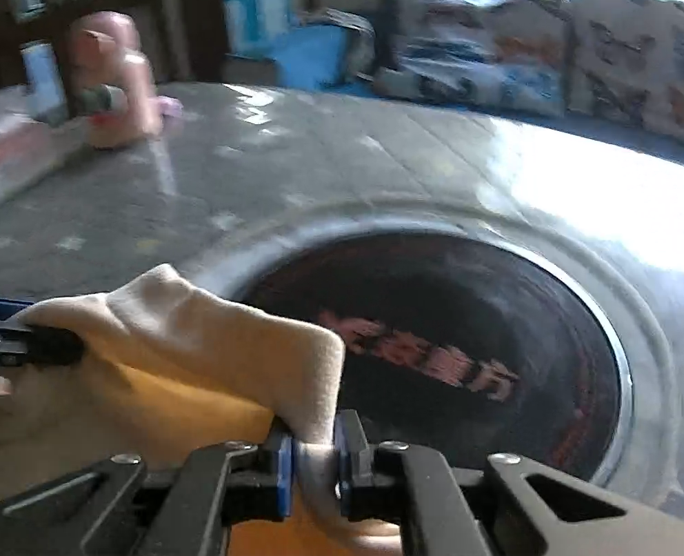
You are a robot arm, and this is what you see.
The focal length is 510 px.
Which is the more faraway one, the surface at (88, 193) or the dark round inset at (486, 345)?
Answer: The surface at (88, 193).
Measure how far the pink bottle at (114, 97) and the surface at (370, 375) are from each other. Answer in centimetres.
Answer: Roughly 42.6 cm.
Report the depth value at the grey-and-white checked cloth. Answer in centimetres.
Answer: Not in frame.
